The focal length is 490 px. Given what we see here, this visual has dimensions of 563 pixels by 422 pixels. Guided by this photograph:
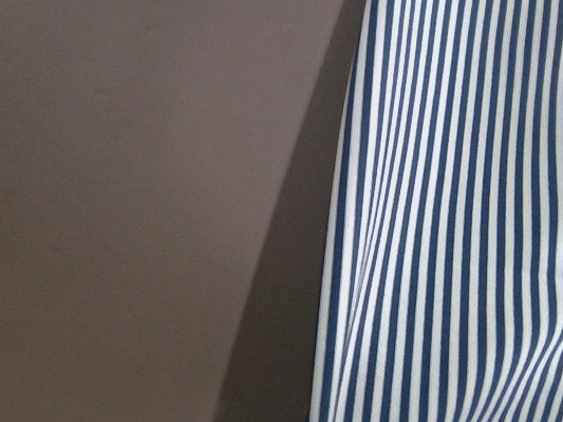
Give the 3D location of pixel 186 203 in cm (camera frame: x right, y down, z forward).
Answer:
(-4.0, -0.3, 20.5)

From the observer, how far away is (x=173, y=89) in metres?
0.211

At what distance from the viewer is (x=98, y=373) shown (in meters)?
0.195

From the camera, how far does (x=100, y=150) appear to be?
20.6 centimetres

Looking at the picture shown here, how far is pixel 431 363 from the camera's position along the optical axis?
0.639 ft

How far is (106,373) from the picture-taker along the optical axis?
0.195 meters

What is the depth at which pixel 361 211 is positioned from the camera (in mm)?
192

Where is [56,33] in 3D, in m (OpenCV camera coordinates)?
(-0.096, -0.076, 0.212)

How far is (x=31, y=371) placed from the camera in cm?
19.4

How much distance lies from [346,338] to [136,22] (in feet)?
0.521

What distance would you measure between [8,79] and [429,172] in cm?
18.2

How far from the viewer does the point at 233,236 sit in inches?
8.02

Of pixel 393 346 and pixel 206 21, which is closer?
pixel 393 346

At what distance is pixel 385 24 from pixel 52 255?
0.167 m

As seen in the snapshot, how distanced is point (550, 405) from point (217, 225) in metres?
0.155

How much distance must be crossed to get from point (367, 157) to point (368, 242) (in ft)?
0.112

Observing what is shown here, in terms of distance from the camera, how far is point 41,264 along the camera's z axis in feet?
0.655

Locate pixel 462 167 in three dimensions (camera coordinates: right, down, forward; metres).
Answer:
(0.077, -0.018, 0.210)
